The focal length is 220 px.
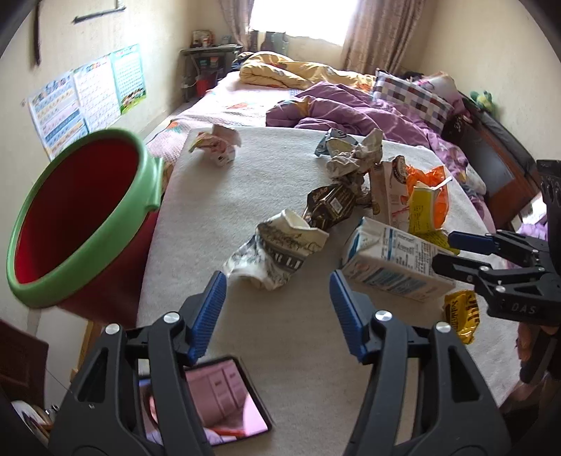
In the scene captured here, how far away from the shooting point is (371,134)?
0.19m

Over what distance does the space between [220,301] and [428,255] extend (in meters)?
0.17

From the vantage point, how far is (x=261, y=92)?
1.37 metres

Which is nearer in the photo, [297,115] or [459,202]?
[459,202]

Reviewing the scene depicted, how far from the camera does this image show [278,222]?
17.5 cm

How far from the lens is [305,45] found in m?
2.01

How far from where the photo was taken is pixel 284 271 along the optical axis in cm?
17.6

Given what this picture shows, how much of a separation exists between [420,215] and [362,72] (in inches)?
109.12

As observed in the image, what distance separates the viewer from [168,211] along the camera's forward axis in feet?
0.72

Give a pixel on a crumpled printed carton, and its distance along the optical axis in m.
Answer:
(277,251), 0.183 m

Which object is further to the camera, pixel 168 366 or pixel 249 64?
pixel 249 64

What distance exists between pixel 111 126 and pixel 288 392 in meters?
1.94

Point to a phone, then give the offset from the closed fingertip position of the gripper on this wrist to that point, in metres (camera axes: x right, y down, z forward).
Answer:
(217, 396), offset (-0.044, 0.094, -0.018)

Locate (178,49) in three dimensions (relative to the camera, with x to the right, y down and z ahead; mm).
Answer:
(-1168, -1964, 1705)

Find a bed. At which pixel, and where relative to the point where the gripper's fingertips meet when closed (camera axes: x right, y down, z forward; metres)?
(316, 91), offset (0.218, -0.796, 0.978)

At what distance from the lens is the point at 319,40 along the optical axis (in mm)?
1938

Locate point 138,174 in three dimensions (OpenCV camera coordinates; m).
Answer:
(-0.129, -0.042, 0.164)

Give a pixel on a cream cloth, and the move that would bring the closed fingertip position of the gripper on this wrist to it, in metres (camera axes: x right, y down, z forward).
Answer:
(217,210), offset (-0.066, -0.045, 0.097)

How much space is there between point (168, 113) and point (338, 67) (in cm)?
213.1

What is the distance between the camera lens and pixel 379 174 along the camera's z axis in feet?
0.69

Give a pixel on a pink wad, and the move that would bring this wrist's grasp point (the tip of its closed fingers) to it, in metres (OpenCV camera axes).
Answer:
(217, 144), offset (-0.077, -0.130, 0.123)

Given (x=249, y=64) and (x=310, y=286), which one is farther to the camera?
(x=249, y=64)
